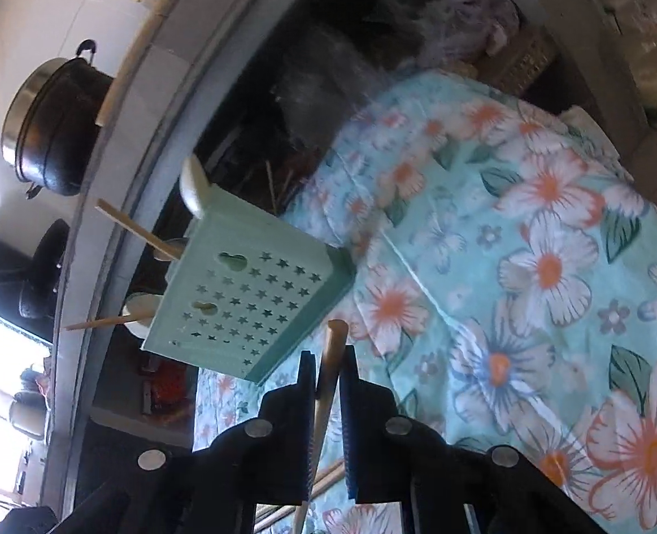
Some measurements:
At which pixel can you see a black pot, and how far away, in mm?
(51, 128), 441 mm
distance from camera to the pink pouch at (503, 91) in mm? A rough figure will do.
pink pouch not visible
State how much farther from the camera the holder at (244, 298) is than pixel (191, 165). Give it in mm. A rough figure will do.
62
